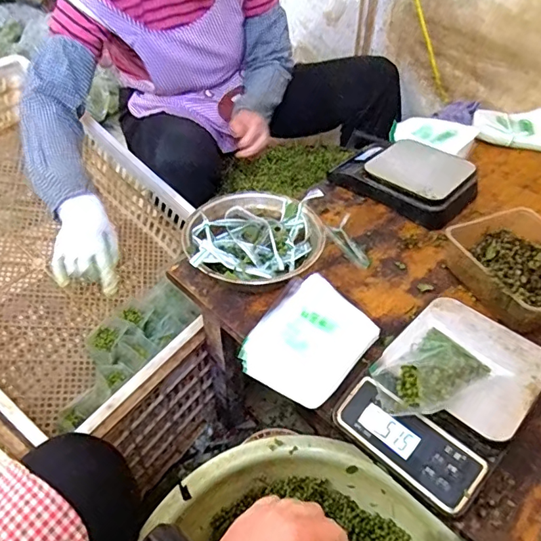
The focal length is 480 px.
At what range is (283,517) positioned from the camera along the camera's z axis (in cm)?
37.4

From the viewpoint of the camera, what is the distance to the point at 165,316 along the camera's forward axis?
0.83 m

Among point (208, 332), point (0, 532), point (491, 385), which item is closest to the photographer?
point (0, 532)

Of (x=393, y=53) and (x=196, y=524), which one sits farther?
(x=393, y=53)

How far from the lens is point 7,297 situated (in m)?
0.85

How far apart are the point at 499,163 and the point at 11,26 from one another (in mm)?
1973

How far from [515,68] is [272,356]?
2.621 feet

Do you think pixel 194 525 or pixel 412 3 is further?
pixel 412 3

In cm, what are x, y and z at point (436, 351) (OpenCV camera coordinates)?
(16.6, 8.1, 48.0)

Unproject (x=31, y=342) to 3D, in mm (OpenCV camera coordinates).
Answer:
(-417, 126, 844)

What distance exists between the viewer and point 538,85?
94.2cm

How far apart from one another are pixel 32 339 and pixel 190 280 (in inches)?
14.17

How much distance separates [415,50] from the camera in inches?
43.31

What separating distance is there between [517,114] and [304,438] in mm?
788

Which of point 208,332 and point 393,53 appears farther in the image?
point 393,53

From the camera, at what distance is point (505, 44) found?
3.113 ft

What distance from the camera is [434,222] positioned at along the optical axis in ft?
2.45

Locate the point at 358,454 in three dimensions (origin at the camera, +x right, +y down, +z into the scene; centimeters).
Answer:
(10.6, 22.2, 58.1)

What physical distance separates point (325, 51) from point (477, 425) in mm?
1101

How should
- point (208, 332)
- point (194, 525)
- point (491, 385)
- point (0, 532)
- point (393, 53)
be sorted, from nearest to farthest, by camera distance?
point (0, 532) < point (491, 385) < point (194, 525) < point (208, 332) < point (393, 53)

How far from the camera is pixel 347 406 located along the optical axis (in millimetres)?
516

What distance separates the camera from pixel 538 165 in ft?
2.90

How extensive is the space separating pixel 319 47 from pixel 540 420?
1099 mm
